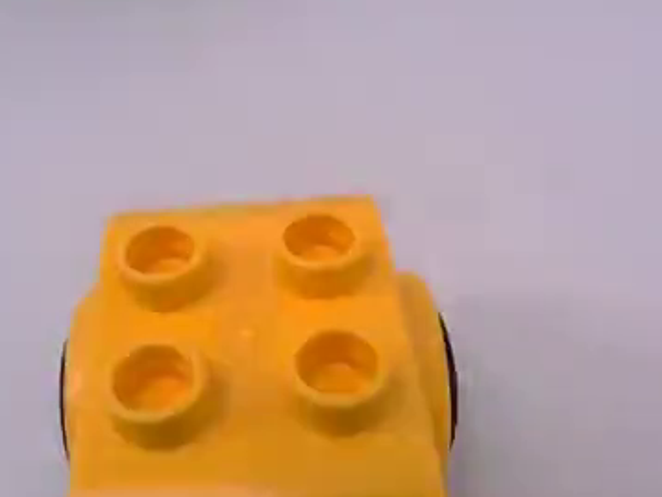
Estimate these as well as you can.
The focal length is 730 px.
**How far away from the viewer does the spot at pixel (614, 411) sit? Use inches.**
About 5.3in.

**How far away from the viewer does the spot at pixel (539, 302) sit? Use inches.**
About 5.9in.

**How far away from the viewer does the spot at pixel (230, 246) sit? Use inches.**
About 3.3in.

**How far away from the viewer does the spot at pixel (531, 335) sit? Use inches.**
About 5.8in.

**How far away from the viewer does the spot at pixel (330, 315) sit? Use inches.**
About 3.0in.

